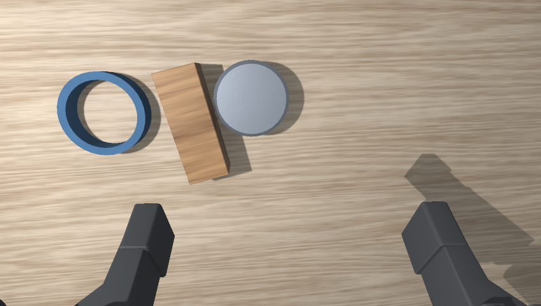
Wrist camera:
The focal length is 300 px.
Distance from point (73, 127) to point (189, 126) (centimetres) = 13
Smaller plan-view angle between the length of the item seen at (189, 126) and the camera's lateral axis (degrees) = 76
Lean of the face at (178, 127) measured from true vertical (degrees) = 90
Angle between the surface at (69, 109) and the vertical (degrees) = 0
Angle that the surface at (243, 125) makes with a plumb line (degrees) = 90
